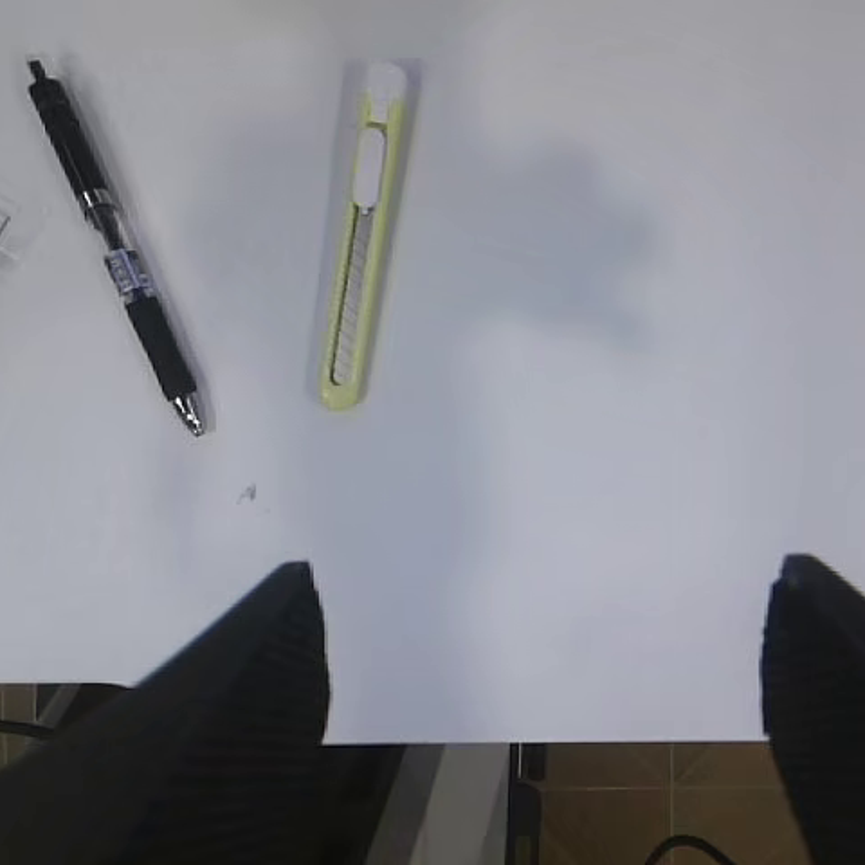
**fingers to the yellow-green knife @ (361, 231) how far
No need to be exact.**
23 centimeters

